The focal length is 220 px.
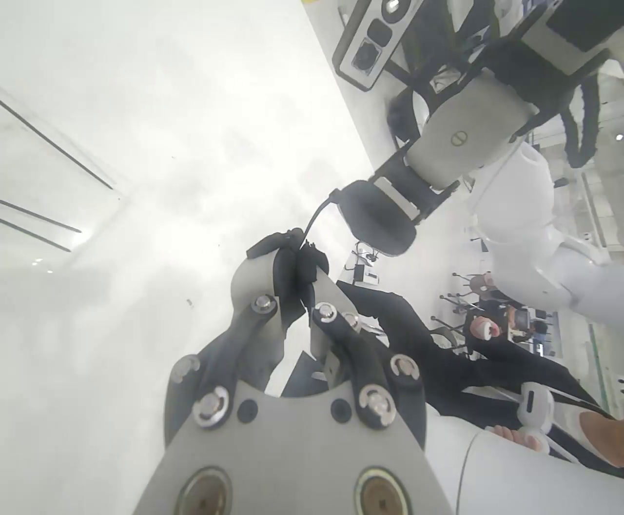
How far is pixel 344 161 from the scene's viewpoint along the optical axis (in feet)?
1.593

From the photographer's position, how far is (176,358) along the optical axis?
0.245 meters

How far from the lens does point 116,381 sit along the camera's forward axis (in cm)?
21.0

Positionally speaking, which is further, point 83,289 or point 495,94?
point 83,289

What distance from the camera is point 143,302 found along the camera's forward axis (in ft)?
0.744

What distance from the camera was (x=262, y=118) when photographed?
13.23 inches

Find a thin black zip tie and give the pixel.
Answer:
(319, 210)

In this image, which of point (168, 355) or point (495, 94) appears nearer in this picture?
point (495, 94)

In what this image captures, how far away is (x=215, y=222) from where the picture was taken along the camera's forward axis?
11.08 inches

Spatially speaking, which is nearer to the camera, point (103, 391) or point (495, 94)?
point (495, 94)

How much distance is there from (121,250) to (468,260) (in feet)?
16.721

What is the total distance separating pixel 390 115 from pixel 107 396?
2.646 m

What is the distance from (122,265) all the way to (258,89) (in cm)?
31.0

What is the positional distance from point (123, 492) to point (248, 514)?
11.47 inches

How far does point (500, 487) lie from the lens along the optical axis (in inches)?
9.07

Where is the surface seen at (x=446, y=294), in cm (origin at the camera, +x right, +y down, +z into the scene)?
(229.8, 61.0, 341.4)

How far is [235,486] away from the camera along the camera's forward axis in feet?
0.152

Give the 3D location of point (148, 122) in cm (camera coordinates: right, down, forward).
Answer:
(-16.4, -14.4, 23.5)
